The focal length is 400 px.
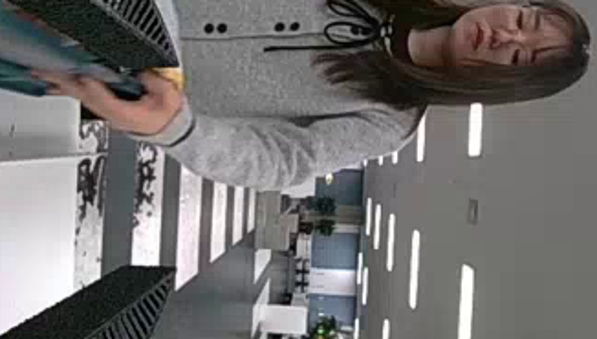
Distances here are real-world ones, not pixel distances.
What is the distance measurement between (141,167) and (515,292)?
2.929 meters

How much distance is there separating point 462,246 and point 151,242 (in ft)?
10.692

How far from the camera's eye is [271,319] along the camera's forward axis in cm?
747.7

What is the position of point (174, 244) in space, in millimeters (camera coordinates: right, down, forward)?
(-955, 583, 3129)

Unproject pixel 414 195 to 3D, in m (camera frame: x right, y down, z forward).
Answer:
(2.023, 0.445, 6.817)

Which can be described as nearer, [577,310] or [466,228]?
[577,310]

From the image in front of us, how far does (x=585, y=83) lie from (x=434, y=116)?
3.456 meters

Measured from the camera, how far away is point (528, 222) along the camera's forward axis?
9.636ft

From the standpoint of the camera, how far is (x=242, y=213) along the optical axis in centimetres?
555.0

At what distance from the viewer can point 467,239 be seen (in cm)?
417.1

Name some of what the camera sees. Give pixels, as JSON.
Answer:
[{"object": "teal crate wall", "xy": [11, 81]}]

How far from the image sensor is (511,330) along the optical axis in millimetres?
3099

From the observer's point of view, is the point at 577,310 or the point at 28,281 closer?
the point at 28,281

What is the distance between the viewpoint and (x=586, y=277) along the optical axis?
223.8 centimetres

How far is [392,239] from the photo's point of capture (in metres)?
8.409

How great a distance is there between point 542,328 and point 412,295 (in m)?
3.851

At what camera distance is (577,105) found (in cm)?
241.3

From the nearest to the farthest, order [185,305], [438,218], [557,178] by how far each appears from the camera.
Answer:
[557,178], [185,305], [438,218]
